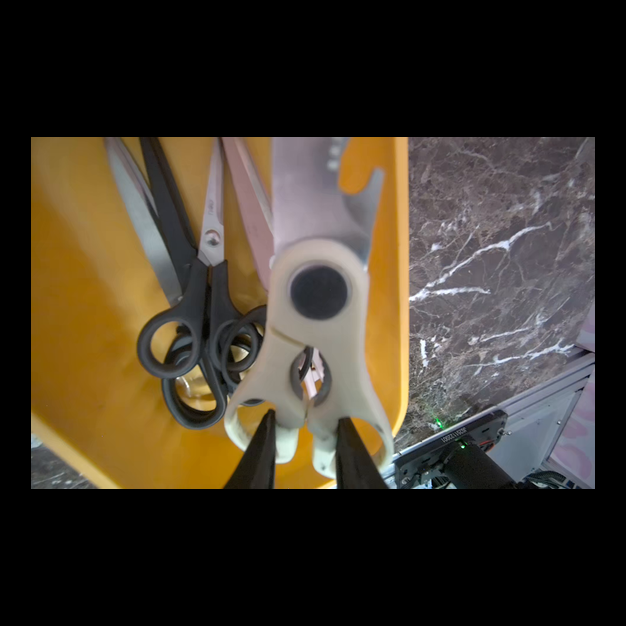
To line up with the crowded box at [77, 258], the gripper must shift left.
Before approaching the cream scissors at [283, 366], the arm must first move 0.8 cm left and 4.2 cm up.
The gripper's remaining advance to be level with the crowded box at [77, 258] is 4.3 cm.
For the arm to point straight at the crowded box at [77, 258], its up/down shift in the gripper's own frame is 6.5 cm up.
